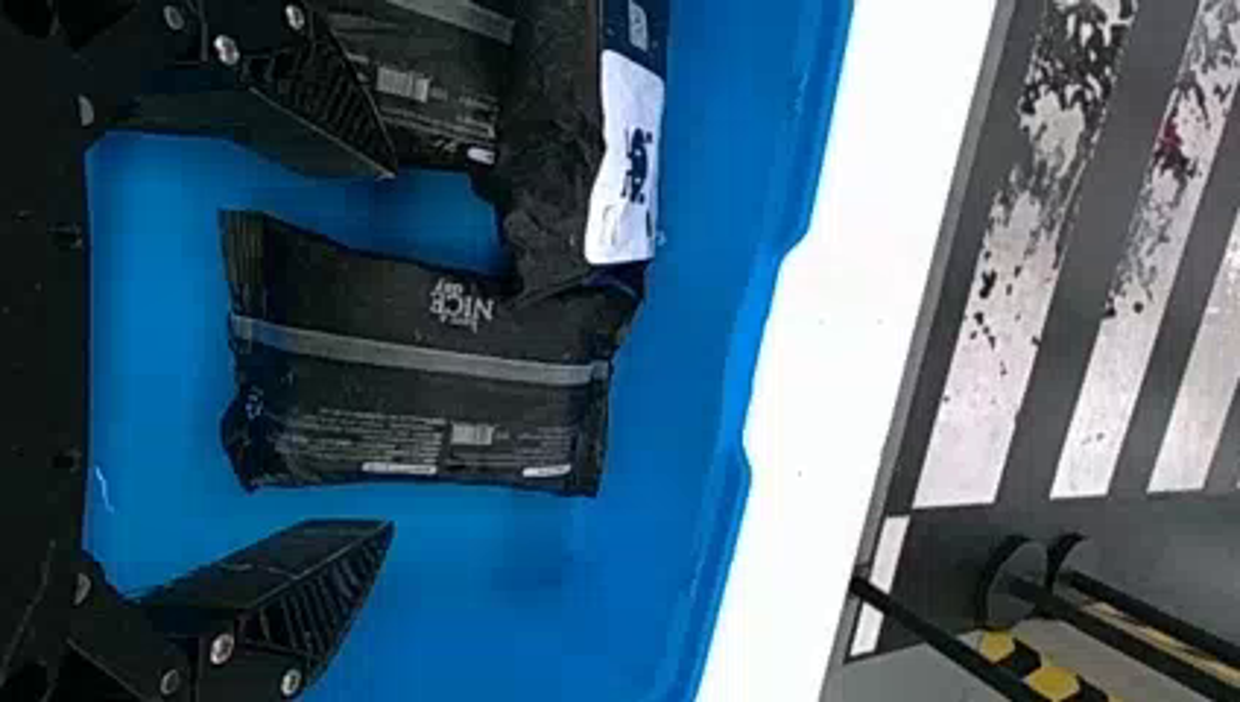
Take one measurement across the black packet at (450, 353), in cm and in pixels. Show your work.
Physical size ≈ 12.4 cm
Endpoints: (232, 349), (610, 356)
Size in pixels = √((610 − 232)² + (356 − 349)²) = 378 px
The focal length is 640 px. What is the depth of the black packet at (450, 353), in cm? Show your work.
Depth = focal length × physical size ÷ size in pixels = 640 × 12.4 ÷ 378 = 21.0 cm
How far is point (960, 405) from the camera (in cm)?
173.6
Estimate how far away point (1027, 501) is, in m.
2.037
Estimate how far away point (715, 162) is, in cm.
24.2
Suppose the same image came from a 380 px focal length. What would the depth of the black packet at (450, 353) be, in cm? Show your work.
Depth = focal length × physical size ÷ size in pixels = 380 × 12.4 ÷ 378 = 12.5 cm
